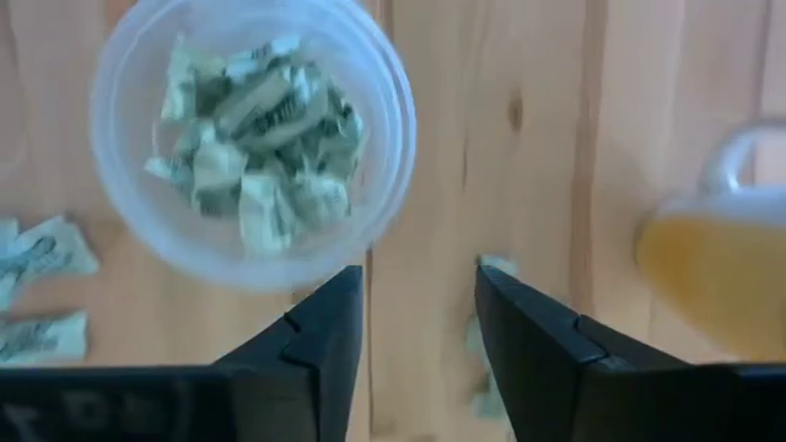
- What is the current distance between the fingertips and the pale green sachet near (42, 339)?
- Distance is 233 millimetres.
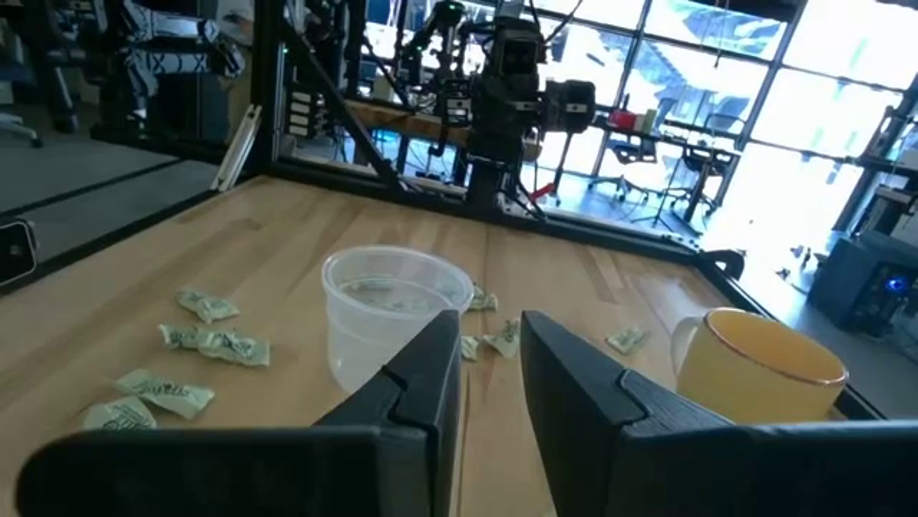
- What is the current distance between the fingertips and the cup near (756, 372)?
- Distance is 248 millimetres.
